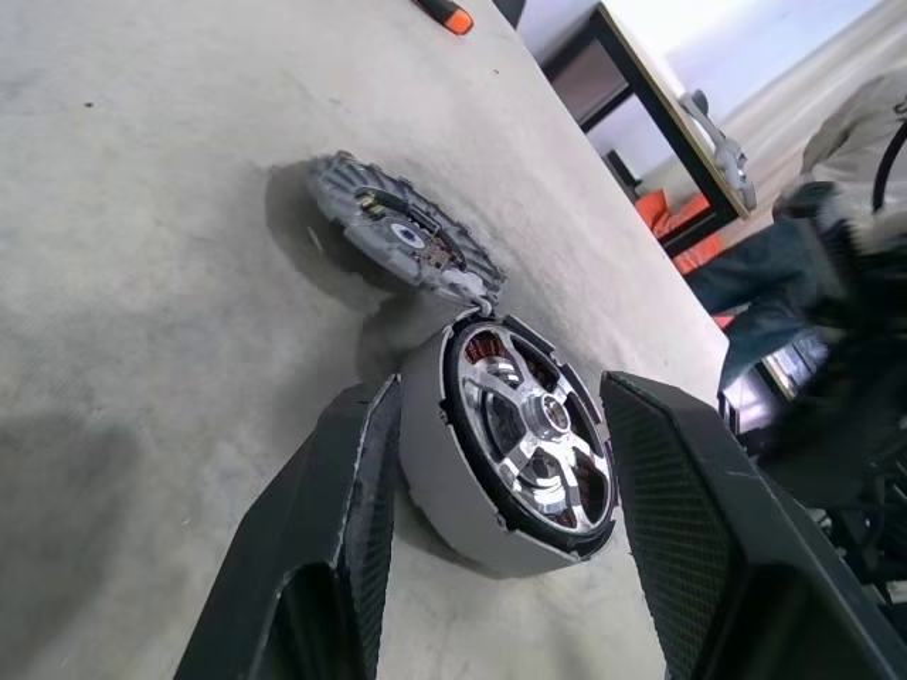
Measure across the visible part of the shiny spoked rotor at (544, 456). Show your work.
Real size: about 7.9 cm
Opposite edges: (495, 323), (574, 534)
Apparent size = sqrt((574 - 495)^2 + (534 - 323)^2) = 225 px
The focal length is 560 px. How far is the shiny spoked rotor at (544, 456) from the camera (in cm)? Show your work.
Depth = focal length * real size / apparent size = 560 * 7.9 / 225 = 19.7 cm
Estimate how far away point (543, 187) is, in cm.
42.4
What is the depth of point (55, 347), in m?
0.125
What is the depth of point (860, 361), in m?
0.167
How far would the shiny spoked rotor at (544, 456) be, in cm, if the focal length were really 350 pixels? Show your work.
Depth = focal length * real size / apparent size = 350 * 7.9 / 225 = 12.3 cm
